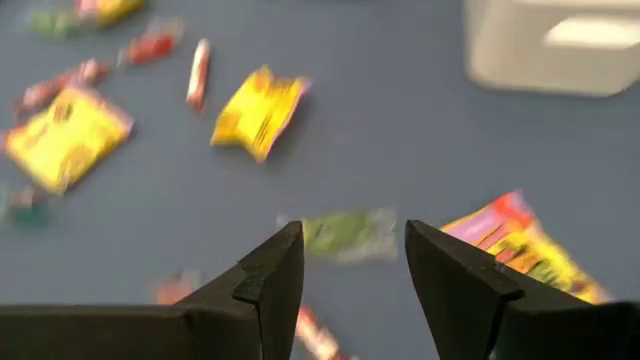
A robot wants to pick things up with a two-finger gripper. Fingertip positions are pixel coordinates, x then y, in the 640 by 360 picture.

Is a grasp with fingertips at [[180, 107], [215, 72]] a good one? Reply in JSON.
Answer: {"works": false, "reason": "slips"}

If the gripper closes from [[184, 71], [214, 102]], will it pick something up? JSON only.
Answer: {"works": false, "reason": "slips"}

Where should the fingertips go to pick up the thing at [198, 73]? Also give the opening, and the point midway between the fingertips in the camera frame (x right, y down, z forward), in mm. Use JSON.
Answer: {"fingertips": [[183, 77], [218, 74]], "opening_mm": 33, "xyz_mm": [-112, -98, 296]}

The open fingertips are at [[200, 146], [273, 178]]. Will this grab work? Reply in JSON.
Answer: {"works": false, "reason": "slips"}

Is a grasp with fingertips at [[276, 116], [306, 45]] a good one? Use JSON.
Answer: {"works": false, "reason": "finger_hits_object"}

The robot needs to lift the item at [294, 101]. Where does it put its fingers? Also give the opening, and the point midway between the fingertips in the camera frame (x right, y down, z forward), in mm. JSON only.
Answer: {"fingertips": [[233, 158], [273, 77]], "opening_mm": 87, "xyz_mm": [-56, -56, 267]}

